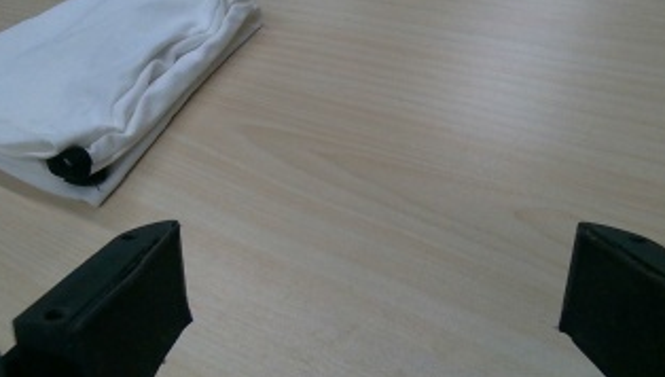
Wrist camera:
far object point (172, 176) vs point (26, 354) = point (172, 176)
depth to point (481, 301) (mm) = 172
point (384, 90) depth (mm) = 261
